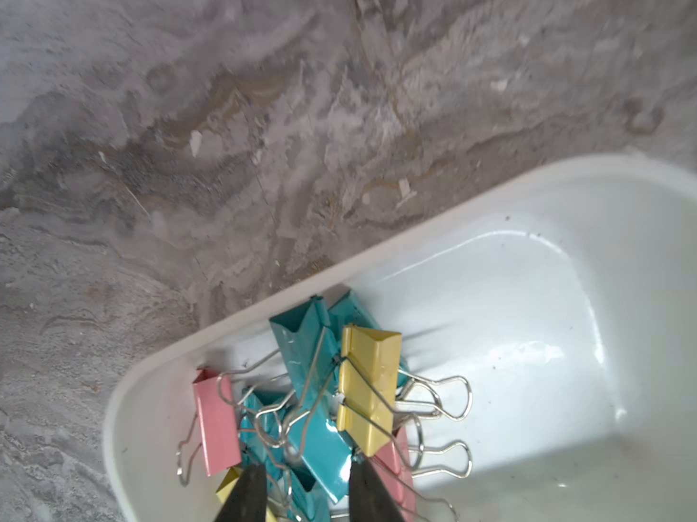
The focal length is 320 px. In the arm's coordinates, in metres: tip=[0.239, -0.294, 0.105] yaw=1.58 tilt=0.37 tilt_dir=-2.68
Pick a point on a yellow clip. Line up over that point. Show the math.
Yellow clip: at (367, 386)
Going straight down, the gripper lands at: (327, 390)
Error right in the image ≈ 0.019 m
Error up in the image ≈ 0.006 m
Image right, in the arm's axes = (cos(yaw), sin(yaw)) = (cos(1.58), sin(1.58)) = (-0.009, 1.000)
Image up, in the arm's axes = (-sin(yaw), cos(yaw)) = (-1.000, -0.009)
Move = error right × image right + error up × image up = 0.019 × (-0.009, 1.000) + 0.006 × (-1.000, -0.009) = (-0.006, 0.019) m
Target = tip + move = (0.239, -0.294) + (-0.006, 0.019) = (0.233, -0.275) m
Distance to move = √((-0.006)² + 0.019²) = 0.01992 m
Lined up to begin with (within 0.02 m)? 0.01992 < 0.02, so yes
